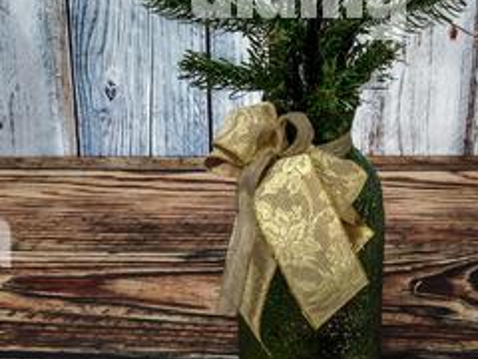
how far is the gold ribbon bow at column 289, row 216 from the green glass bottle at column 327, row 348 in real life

approx 4.1 inches

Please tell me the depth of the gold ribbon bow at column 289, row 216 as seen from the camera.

Looks like 37.5 inches.

